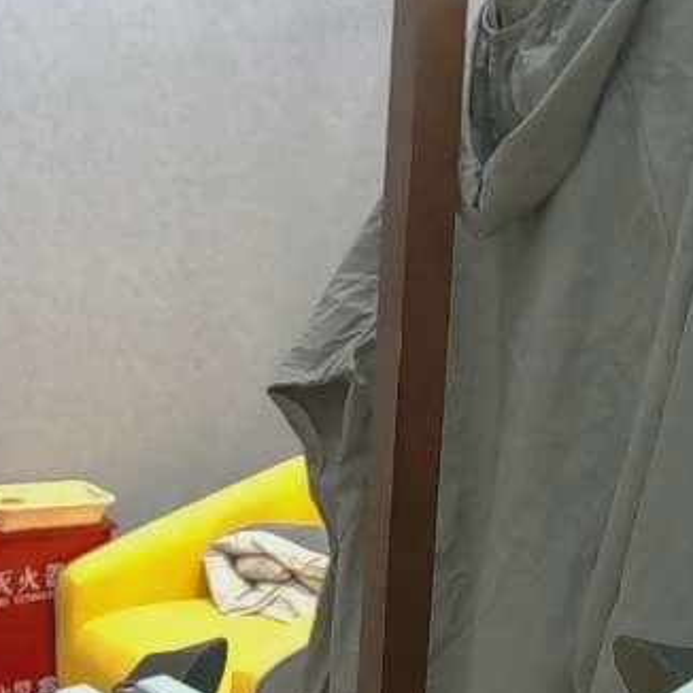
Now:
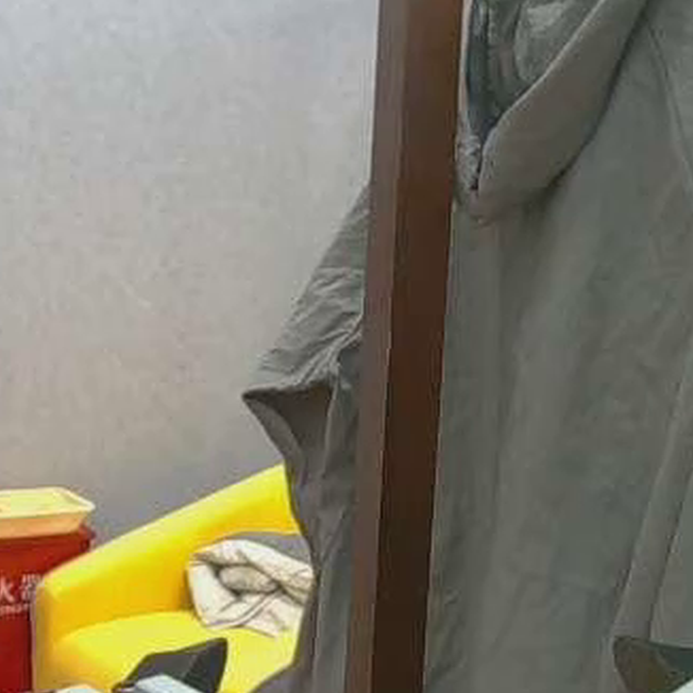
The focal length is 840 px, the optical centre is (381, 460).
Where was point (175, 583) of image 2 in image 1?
[193, 572]
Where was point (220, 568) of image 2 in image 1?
[235, 558]
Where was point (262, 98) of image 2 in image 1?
[275, 103]
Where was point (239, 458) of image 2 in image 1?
[253, 452]
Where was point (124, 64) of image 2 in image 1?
[142, 71]
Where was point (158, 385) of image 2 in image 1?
[175, 382]
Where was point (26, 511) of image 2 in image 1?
[50, 502]
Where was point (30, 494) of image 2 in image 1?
[54, 486]
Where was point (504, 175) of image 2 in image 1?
[501, 196]
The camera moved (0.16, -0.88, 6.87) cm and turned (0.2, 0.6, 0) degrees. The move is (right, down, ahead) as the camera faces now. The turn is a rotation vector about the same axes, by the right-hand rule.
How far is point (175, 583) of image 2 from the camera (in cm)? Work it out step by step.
Same point in image 1: (193, 572)
Lens distortion: small
Corrected for the turn = (193, 572) rotated by (-0.2, -0.6, 0) degrees = (184, 575)
Disparity in x = 184 − 175 = 9 px, too small to triangulate
Depth by eye ≈ 186.6 cm
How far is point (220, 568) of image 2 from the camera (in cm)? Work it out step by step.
Same point in image 1: (235, 558)
Lens distortion: small
Corrected for the turn = (235, 558) rotated by (-0.2, -0.6, 0) degrees = (226, 561)
Disparity in y = 561 − 568 = -7 px, too small to triangulate
Depth by eye ≈ 186.2 cm
